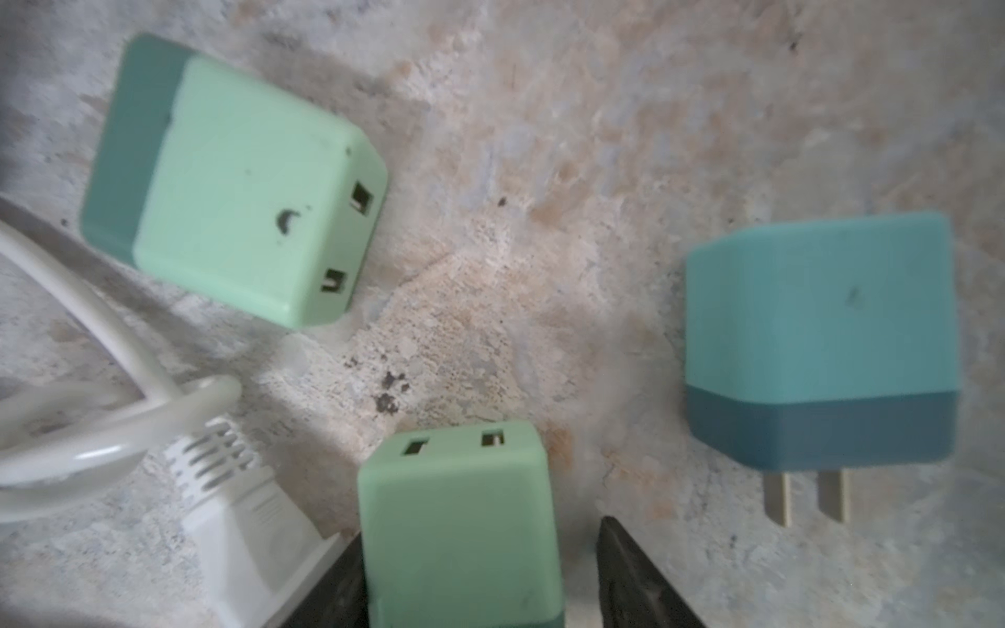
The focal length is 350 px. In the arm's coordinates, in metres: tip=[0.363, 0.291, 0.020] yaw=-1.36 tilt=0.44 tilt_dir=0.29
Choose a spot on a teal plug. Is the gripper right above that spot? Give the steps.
Teal plug: at (821, 336)
Spot straight below the gripper: (480, 539)
Gap right in the picture ~ 0.065 m
Gap up in the picture ~ 0.051 m
Picture right, in the arm's axes = (cos(yaw), sin(yaw)) = (cos(-1.36), sin(-1.36)) = (0.209, -0.978)
Picture up, in the arm's axes = (-sin(yaw), cos(yaw)) = (0.978, 0.209)
Move = gap right * picture right + gap up * picture up = 0.065 * (0.209, -0.978) + 0.051 * (0.978, 0.209) = (0.063, -0.053) m
New position = tip + move = (0.363, 0.291) + (0.063, -0.053) = (0.426, 0.238) m
Distance to move = sqrt(0.063**2 + (-0.053)**2) = 0.082 m
Lined up (within 0.02 m)? 0.082 >= 0.02, so no
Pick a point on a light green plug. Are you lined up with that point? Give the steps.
Light green plug: at (462, 522)
Spot straight below the gripper: (480, 539)
Gap right in the picture ~ -0.003 m
Gap up in the picture ~ 0.017 m
Picture right, in the arm's axes = (cos(yaw), sin(yaw)) = (cos(-1.36), sin(-1.36)) = (0.209, -0.978)
Picture up, in the arm's axes = (-sin(yaw), cos(yaw)) = (0.978, 0.209)
Move = gap right * picture right + gap up * picture up = -0.003 * (0.209, -0.978) + 0.017 * (0.978, 0.209) = (0.016, 0.006) m
New position = tip + move = (0.363, 0.291) + (0.016, 0.006) = (0.379, 0.297) m
Distance to move = sqrt(0.016**2 + 0.006**2) = 0.017 m
Lined up (within 0.02 m)? 0.017 < 0.02, so yes
